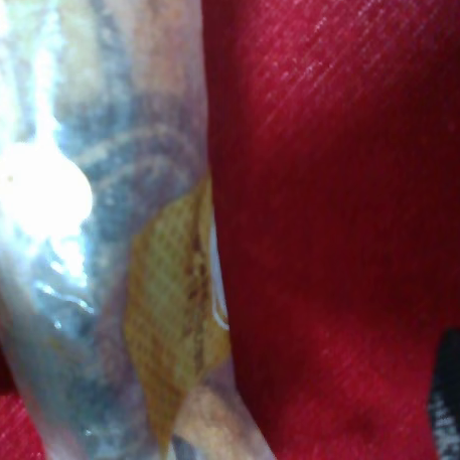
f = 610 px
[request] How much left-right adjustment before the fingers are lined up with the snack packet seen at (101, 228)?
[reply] 1.5 cm to the left.
